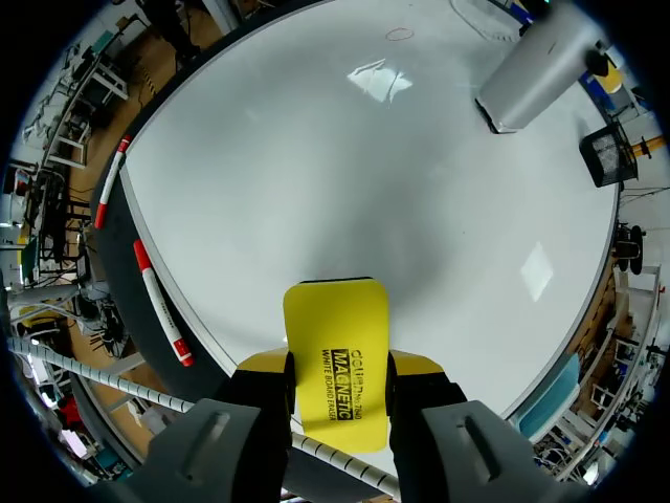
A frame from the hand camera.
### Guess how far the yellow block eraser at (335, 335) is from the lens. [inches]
3.6

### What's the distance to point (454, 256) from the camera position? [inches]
6.2

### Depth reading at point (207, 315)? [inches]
6.5

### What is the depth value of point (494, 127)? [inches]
6.0

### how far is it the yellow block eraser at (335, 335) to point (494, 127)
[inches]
9.3

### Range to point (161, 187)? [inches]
6.6

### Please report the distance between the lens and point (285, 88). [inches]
6.4

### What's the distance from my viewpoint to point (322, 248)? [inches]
6.3

